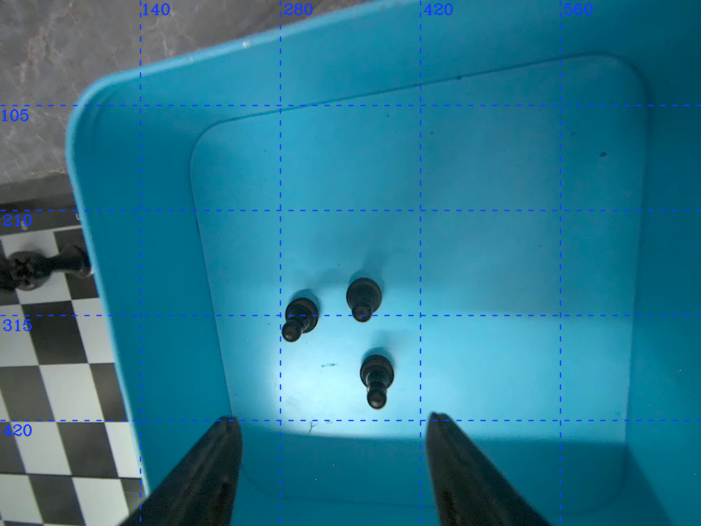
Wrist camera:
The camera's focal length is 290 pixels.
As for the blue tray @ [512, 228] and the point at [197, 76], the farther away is the blue tray @ [512, 228].
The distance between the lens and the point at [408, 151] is 121 millimetres.
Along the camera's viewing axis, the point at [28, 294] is 137 millimetres out.
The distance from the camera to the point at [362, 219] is 128 millimetres.
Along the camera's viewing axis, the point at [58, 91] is 133 millimetres out.
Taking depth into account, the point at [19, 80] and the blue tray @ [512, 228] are 240 millimetres apart.
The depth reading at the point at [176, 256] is 118 millimetres.
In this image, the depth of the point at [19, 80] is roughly 134 millimetres.
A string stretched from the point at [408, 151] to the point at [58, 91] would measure 169 millimetres.
